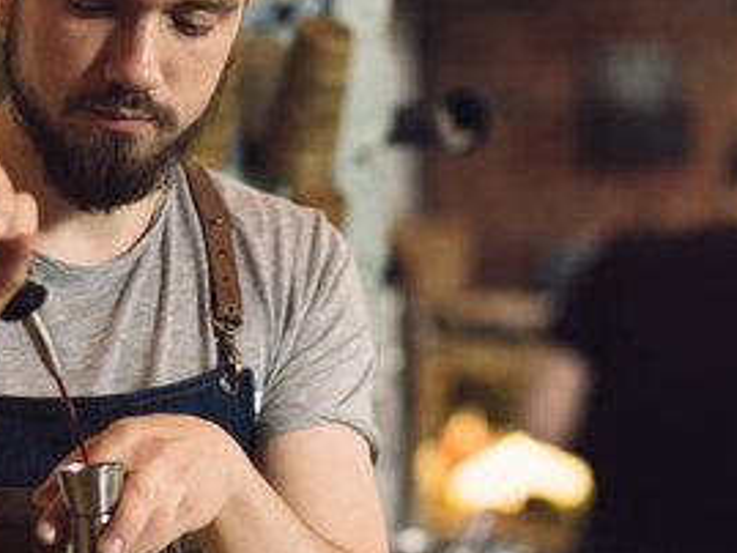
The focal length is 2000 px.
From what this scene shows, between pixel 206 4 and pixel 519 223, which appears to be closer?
pixel 206 4

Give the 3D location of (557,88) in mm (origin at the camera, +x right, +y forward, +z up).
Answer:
(722, 7746, 719)

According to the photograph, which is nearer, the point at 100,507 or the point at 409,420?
the point at 100,507

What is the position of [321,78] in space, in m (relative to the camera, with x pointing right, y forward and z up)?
(-0.07, 2.82, 0.28)

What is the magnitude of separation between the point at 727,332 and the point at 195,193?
2575mm

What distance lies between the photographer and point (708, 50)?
7356 millimetres

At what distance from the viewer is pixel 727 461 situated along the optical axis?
4359mm

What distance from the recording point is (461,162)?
7813 millimetres

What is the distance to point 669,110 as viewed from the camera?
7401 millimetres

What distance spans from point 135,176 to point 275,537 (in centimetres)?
33

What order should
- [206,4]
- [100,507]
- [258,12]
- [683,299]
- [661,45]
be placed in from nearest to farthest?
[100,507], [206,4], [258,12], [683,299], [661,45]

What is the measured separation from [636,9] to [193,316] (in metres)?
5.91

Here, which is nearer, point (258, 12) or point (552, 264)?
point (258, 12)

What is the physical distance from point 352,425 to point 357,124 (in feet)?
4.42

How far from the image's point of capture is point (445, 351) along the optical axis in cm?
705

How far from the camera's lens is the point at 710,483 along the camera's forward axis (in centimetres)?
439

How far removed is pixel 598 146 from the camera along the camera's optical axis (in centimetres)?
753

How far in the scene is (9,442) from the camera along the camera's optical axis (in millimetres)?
1745

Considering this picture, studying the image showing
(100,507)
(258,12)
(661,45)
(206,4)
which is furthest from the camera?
(661,45)

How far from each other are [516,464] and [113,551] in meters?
3.62

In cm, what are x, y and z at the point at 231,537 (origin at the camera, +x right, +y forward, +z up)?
(-11, 159, -21)

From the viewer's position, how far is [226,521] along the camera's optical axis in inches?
62.1

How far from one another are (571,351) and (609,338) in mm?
94
